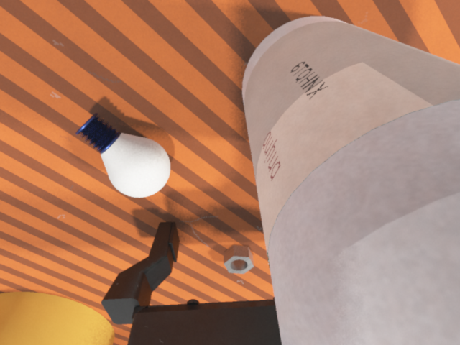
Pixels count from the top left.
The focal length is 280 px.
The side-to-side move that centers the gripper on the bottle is 10 mm to the right.
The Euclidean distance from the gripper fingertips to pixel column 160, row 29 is 104 mm.
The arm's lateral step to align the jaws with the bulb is 41 mm to the left.
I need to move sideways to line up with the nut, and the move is 4 mm to the right.
